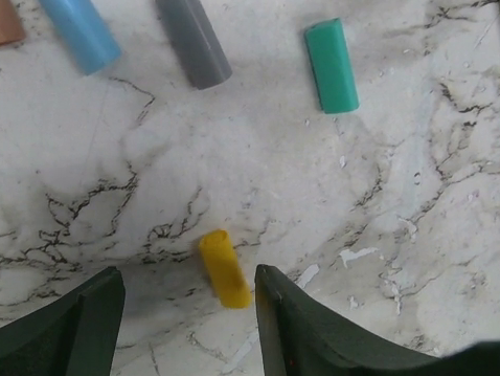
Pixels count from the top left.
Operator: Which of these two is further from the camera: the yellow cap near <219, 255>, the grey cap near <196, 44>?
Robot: the yellow cap
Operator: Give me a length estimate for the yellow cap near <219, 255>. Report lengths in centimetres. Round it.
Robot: about 3 cm
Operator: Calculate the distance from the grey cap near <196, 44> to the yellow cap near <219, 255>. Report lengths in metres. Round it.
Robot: about 0.07 m
